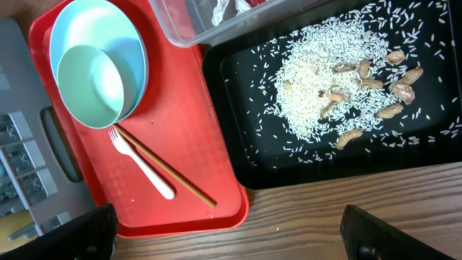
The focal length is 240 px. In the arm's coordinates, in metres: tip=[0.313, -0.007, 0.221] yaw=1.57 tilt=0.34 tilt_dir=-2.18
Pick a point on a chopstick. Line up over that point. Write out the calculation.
Chopstick: at (125, 134)
Going straight down, the gripper lands at: (278, 117)
Error right in the image ~ -0.244 m
Error up in the image ~ -0.043 m
Image right, in the arm's axes = (cos(yaw), sin(yaw)) = (cos(1.57), sin(1.57)) = (0.001, 1.000)
Image up, in the arm's axes = (-sin(yaw), cos(yaw)) = (-1.000, 0.001)
Move = error right * image right + error up * image up = -0.244 * (0.001, 1.000) + (-0.043) * (-1.000, 0.001) = (0.043, -0.244) m
New position = tip + move = (0.313, -0.007) + (0.043, -0.244) = (0.356, -0.251) m
Length of the move = sqrt(0.043**2 + (-0.244)**2) = 0.248 m
Lined up to begin with (within 0.02 m)? 0.248 >= 0.02, so no
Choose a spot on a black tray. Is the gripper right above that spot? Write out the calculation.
Black tray: at (229, 60)
Going straight down, the gripper lands at: (278, 117)
Error right in the image ~ -0.066 m
Error up in the image ~ 0.073 m
Image right, in the arm's axes = (cos(yaw), sin(yaw)) = (cos(1.57), sin(1.57)) = (0.001, 1.000)
Image up, in the arm's axes = (-sin(yaw), cos(yaw)) = (-1.000, 0.001)
Move = error right * image right + error up * image up = -0.066 * (0.001, 1.000) + 0.073 * (-1.000, 0.001) = (-0.073, -0.066) m
New position = tip + move = (0.313, -0.007) + (-0.073, -0.066) = (0.240, -0.073) m
Length of the move = sqrt((-0.073)**2 + (-0.066)**2) = 0.098 m
Lined up (within 0.02 m)? 0.098 >= 0.02, so no
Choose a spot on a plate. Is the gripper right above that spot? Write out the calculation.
Plate: at (92, 24)
Going straight down, the gripper lands at: (278, 117)
Error right in the image ~ -0.285 m
Error up in the image ~ 0.129 m
Image right, in the arm's axes = (cos(yaw), sin(yaw)) = (cos(1.57), sin(1.57)) = (0.001, 1.000)
Image up, in the arm's axes = (-sin(yaw), cos(yaw)) = (-1.000, 0.001)
Move = error right * image right + error up * image up = -0.285 * (0.001, 1.000) + 0.129 * (-1.000, 0.001) = (-0.129, -0.285) m
New position = tip + move = (0.313, -0.007) + (-0.129, -0.285) = (0.184, -0.292) m
Length of the move = sqrt((-0.129)**2 + (-0.285)**2) = 0.313 m
Lined up (within 0.02 m)? 0.313 >= 0.02, so no
